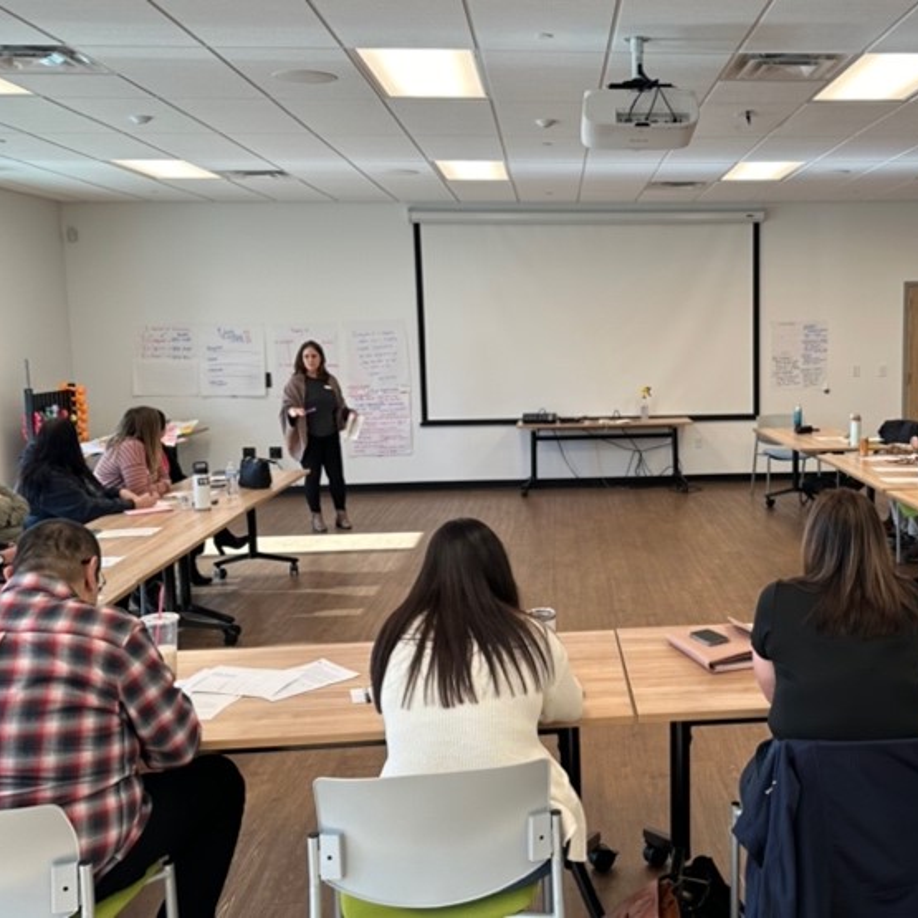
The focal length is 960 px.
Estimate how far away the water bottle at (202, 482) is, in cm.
514.8
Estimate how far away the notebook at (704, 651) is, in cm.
261.5
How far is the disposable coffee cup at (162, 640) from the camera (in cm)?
254.1
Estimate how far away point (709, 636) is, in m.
2.73
